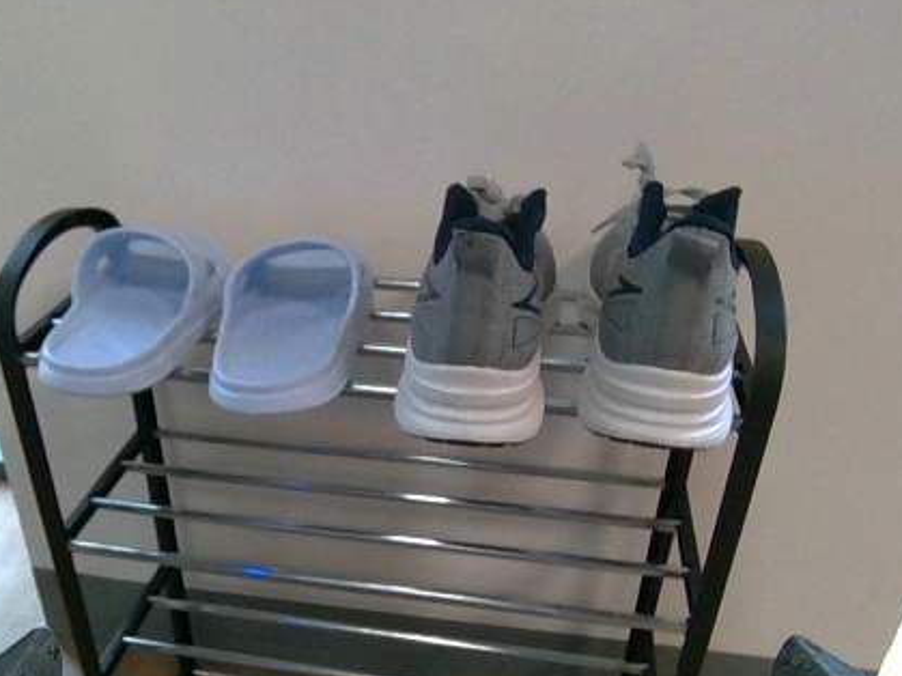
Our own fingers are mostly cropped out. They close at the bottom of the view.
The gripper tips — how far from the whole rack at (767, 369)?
0.39 metres
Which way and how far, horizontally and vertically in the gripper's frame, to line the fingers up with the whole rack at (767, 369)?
0.20 metres right, 0.10 metres down
